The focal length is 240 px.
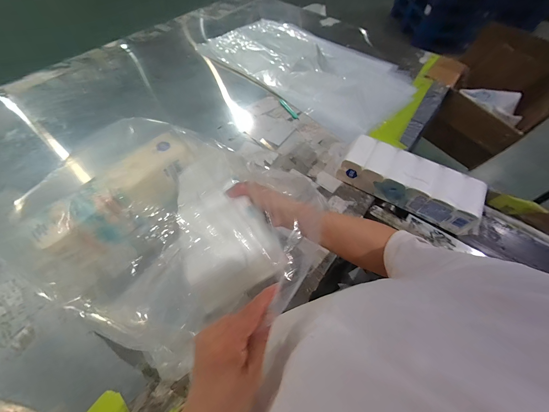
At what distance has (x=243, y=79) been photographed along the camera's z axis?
104.8 cm

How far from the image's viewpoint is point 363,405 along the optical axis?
170mm

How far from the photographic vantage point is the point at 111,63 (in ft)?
3.536

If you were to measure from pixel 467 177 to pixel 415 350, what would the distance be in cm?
69.5

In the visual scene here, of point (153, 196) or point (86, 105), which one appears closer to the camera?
point (153, 196)

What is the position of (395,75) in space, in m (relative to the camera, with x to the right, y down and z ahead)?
(0.553, -0.594, 1.097)

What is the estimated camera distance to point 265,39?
1243 millimetres

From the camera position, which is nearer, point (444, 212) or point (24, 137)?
point (444, 212)

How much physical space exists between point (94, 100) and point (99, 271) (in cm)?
70.9

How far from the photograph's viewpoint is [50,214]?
517 millimetres

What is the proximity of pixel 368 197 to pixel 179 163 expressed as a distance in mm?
563

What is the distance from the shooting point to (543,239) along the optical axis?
71.0 centimetres

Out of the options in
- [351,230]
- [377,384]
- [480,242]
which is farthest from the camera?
[480,242]

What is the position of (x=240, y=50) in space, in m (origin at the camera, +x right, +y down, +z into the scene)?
(-0.164, -0.759, 1.170)

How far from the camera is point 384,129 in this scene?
939mm

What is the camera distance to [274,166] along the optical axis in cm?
78.7

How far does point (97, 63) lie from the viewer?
1063mm

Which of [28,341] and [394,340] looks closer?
[394,340]

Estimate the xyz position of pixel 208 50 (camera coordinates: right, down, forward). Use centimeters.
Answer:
(-31.2, -73.0, 112.8)

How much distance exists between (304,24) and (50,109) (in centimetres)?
135.0

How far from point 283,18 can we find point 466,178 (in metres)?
1.384

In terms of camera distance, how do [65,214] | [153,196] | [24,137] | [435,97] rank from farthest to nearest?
[435,97], [24,137], [153,196], [65,214]

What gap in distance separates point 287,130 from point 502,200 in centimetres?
71.1
